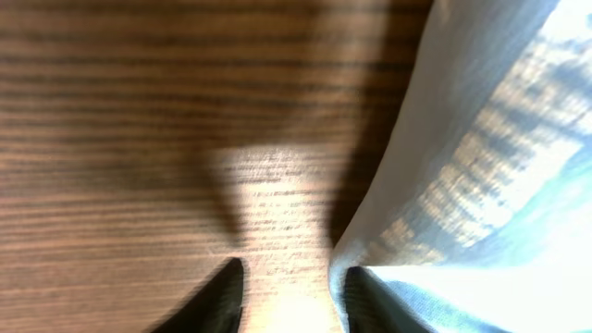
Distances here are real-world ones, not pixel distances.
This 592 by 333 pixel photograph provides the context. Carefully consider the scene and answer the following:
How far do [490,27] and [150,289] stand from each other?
0.433 ft

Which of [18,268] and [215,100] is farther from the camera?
[18,268]

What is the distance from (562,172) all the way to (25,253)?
0.166 m

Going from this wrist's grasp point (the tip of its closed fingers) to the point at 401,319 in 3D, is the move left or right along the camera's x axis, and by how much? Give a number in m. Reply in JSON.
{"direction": "right", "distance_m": 0.022}

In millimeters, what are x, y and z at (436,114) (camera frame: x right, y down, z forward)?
(35, -13, 74)

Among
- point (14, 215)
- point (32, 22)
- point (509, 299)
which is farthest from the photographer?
point (509, 299)

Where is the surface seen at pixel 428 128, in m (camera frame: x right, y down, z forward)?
(0.034, -0.010, 0.077)

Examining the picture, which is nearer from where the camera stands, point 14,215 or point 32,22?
point 32,22

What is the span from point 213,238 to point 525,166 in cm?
9.6

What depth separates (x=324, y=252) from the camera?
0.356ft

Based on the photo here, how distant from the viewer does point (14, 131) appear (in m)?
0.074

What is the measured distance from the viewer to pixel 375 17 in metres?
0.066

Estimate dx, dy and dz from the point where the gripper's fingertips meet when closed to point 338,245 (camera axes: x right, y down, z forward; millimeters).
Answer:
(15, -6, 11)

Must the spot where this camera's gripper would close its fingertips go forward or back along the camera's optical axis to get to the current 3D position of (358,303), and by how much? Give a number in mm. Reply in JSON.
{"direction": "back", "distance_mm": 18}

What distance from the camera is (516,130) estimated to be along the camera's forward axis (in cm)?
7.6

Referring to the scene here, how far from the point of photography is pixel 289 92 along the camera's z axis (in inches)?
2.92

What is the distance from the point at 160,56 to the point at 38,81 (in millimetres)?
29

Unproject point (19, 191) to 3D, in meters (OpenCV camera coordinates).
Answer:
(-0.078, 0.007, 0.083)

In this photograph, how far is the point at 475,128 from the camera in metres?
0.075

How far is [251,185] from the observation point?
8.9 centimetres

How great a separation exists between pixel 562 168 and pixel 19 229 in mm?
161

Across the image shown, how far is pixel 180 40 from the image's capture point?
0.214 ft

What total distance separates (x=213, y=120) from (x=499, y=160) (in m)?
0.077

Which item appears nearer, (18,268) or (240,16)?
(240,16)

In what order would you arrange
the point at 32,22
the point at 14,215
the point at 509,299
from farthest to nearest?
the point at 509,299, the point at 14,215, the point at 32,22

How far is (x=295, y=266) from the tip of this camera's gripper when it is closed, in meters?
0.017

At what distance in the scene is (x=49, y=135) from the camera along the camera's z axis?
0.246 ft
